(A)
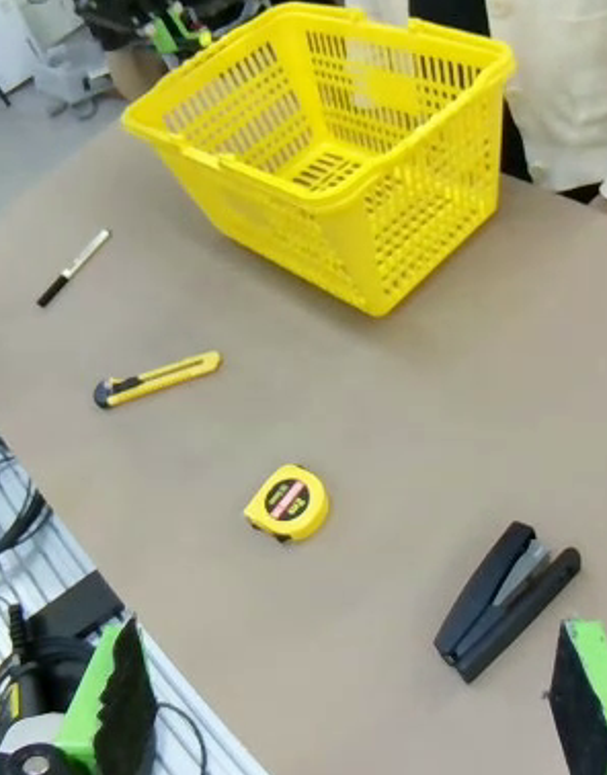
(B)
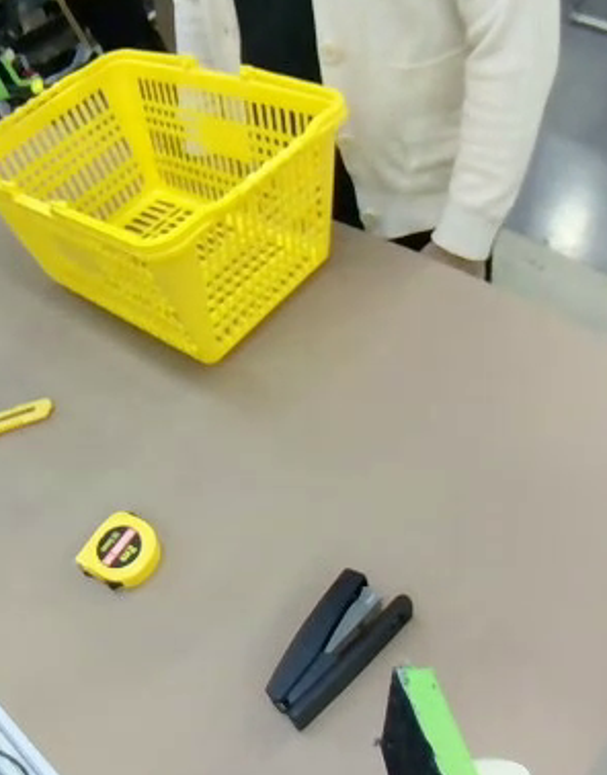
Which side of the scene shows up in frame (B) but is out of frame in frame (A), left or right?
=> Right
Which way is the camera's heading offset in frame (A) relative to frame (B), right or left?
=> Left
